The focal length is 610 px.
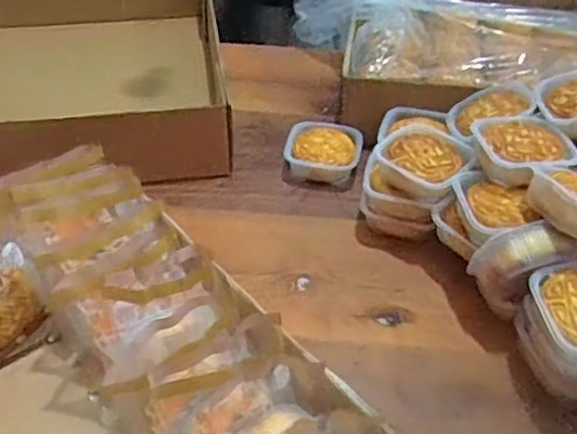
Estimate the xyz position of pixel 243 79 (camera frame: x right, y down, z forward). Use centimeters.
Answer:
(-6.9, -21.1, 94.0)

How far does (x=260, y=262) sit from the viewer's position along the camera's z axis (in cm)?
58.0

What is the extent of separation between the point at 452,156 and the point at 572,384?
0.727 feet

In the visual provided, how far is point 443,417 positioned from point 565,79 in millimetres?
352

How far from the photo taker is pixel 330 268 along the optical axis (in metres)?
0.582

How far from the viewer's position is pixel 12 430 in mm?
444

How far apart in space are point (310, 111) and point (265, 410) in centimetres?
59.8

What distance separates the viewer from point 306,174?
0.668 m

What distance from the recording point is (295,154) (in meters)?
0.666

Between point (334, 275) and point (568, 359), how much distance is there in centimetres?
21.7

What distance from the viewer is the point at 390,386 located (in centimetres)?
48.6

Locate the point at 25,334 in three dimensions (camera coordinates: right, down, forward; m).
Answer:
(-0.209, 0.094, 0.487)

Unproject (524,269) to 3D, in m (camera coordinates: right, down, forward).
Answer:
(0.180, 0.040, 0.468)

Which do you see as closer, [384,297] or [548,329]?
[548,329]

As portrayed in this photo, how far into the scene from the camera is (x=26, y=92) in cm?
75.1

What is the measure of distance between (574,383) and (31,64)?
689mm

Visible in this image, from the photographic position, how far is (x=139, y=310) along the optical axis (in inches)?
17.09

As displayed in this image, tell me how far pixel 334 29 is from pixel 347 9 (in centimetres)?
4.2

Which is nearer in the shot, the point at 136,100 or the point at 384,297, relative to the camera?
the point at 384,297

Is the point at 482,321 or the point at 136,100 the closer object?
the point at 482,321

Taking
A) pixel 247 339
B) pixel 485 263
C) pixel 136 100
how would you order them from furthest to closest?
pixel 136 100 → pixel 485 263 → pixel 247 339

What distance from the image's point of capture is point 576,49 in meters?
0.718

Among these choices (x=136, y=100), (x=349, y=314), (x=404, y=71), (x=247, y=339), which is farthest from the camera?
(x=136, y=100)
